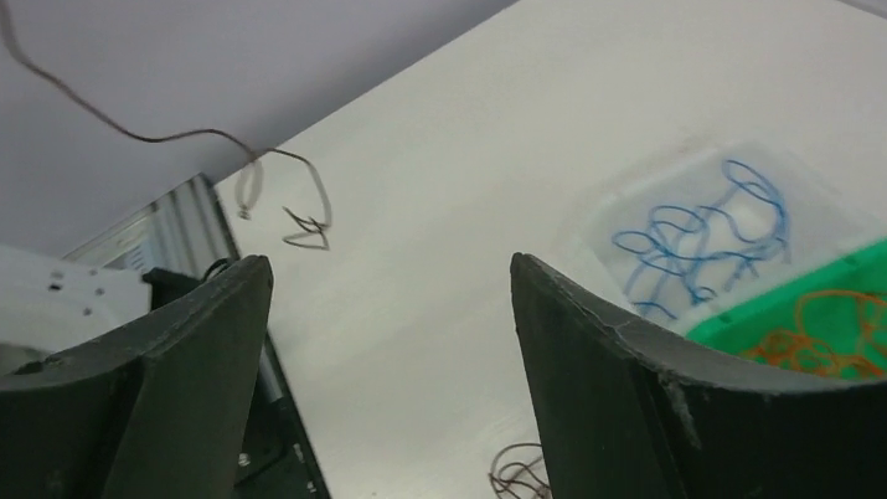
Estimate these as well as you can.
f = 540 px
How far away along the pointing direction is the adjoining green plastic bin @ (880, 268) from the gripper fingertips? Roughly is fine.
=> Something like 10 cm.
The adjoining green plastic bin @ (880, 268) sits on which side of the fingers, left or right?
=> For the adjoining green plastic bin @ (880, 268), it's right.
